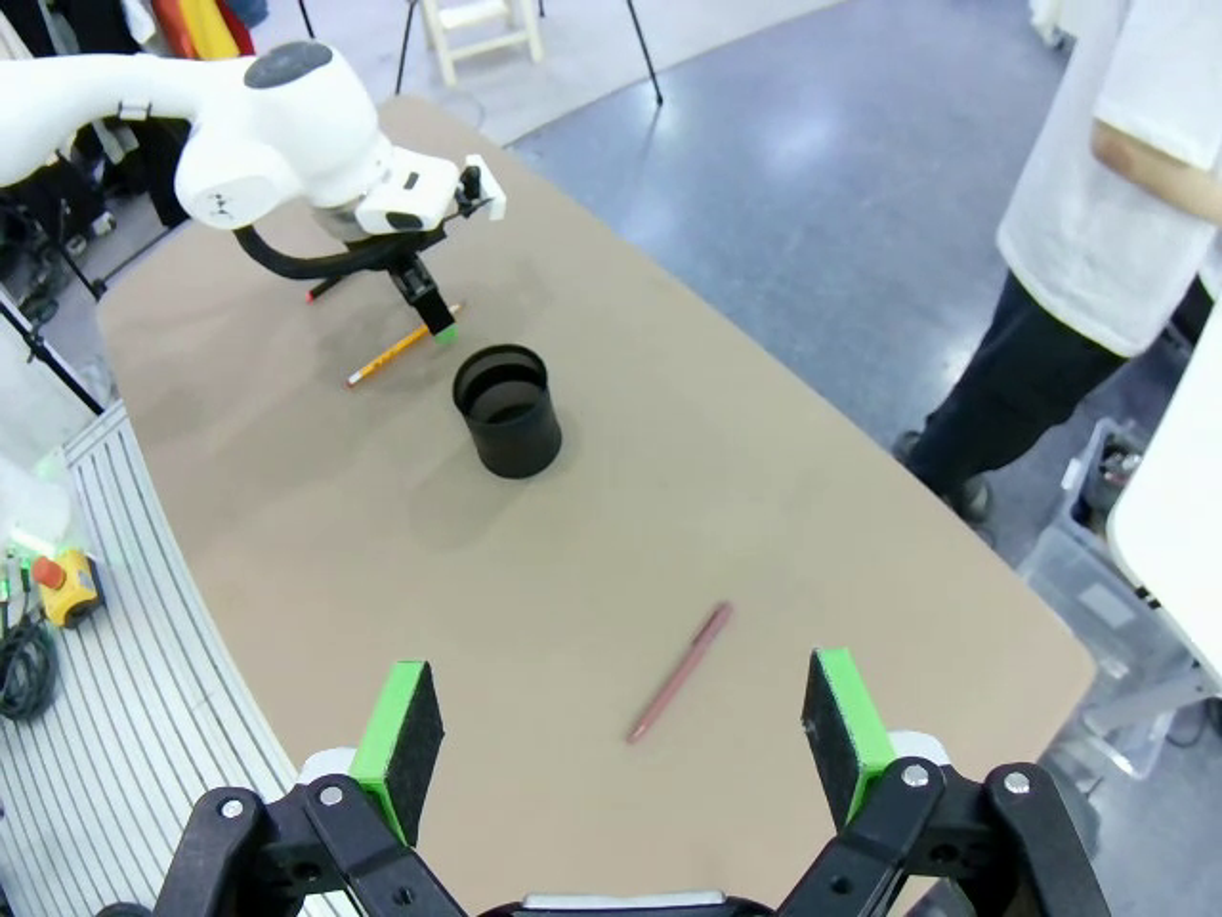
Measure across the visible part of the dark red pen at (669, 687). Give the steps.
Real size ≈ 14.2 cm
Edge pixels: (630, 744), (728, 602)
Apparent size = √((728 − 630)² + (744 − 602)²) = 173 px
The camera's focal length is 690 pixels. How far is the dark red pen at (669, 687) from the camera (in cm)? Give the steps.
Distance = focal length × real size / apparent size = 690 × 14.2 / 173 = 56.6 cm
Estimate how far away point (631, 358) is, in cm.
69.3
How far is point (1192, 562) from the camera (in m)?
0.548
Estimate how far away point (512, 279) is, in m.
0.752
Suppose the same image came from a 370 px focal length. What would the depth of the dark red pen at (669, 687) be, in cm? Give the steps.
Distance = focal length × real size / apparent size = 370 × 14.2 / 173 = 30.4 cm
